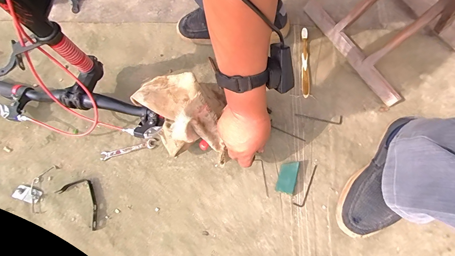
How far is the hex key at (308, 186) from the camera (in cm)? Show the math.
Edges: (317, 164), (294, 205)
Actual span ≈ 9.4 cm
Apparent span = √((317 − 294)² + (205 − 164)²) = 47 px
Focal length ≈ 260 px
Distance from the camera = focal length × actual span ÷ apparent span = 260 × 9.4 ÷ 47 = 52.0 cm
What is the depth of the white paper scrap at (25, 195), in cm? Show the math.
Edges: (15, 189), (40, 198)
Actual span ≈ 5.4 cm
Apparent span = √((40 − 15)² + (198 − 189)²) = 27 px
Distance from the camera = focal length × actual span ÷ apparent span = 260 × 5.4 ÷ 27 = 52.0 cm
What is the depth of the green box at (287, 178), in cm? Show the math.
Edges: (295, 161), (286, 193)
Actual span ≈ 6.7 cm
Apparent span = √((295 − 286)² + (193 − 161)²) = 33 px
Distance from the camera = focal length × actual span ÷ apparent span = 260 × 6.7 ÷ 33 = 52.8 cm
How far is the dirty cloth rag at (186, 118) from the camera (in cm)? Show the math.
Edges: (130, 100), (225, 100)
Actual span ≈ 17.9 cm
Apparent span = 225 − 130 = 95 px
Distance from the camera = focal length × actual span ÷ apparent span = 260 × 17.9 ÷ 95 = 49.0 cm
